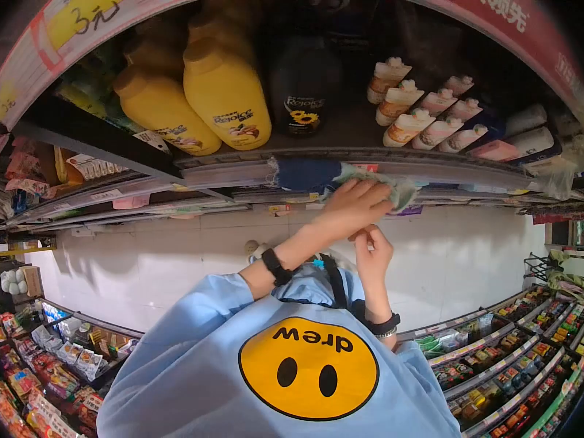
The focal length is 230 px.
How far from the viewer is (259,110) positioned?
223 millimetres

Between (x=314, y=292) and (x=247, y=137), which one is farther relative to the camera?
(x=314, y=292)

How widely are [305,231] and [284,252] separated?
0.05m

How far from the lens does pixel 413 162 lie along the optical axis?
0.33m

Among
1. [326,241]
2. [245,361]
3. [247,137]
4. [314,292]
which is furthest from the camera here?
[314,292]

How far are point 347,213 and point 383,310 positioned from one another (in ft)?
0.60

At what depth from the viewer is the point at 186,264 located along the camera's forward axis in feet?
4.65

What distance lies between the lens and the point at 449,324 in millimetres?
1282

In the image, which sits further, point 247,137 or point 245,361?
point 247,137

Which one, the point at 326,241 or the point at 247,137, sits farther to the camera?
the point at 326,241

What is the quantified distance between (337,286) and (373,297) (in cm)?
13.7

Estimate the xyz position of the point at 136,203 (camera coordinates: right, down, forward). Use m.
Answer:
(-0.492, -0.053, 0.590)

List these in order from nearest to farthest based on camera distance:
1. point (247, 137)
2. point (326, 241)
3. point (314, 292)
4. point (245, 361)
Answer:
1. point (245, 361)
2. point (247, 137)
3. point (326, 241)
4. point (314, 292)

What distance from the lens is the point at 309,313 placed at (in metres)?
0.33

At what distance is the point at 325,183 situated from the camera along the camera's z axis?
348mm

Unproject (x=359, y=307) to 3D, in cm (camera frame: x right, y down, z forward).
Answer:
(13.6, 17.5, 40.9)

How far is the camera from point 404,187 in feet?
1.17

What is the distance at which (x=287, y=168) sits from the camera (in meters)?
0.34

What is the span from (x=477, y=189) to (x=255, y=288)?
29.05 inches

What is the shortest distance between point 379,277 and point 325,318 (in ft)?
0.37

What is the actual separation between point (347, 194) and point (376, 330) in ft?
0.79

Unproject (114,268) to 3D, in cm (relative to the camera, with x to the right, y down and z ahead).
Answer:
(-149.4, 41.0, 142.2)

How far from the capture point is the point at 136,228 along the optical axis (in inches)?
52.90
